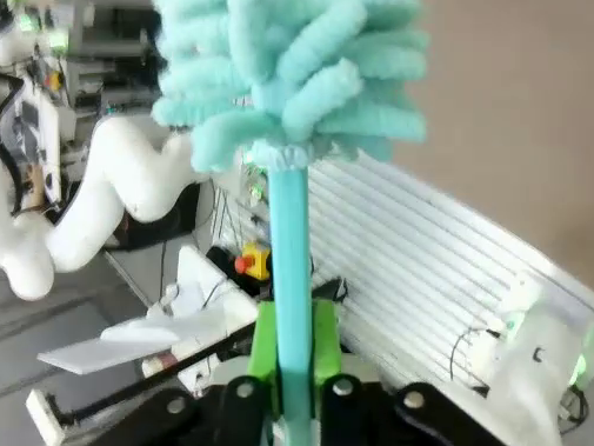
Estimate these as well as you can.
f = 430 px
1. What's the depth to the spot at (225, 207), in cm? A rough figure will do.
121 cm.
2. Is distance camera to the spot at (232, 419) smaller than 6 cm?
No.
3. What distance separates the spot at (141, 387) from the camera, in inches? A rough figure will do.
21 in.
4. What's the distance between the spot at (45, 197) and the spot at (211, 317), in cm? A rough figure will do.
183 cm.
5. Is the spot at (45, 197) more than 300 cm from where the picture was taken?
No.
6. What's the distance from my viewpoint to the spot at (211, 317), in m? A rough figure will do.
1.11 m.
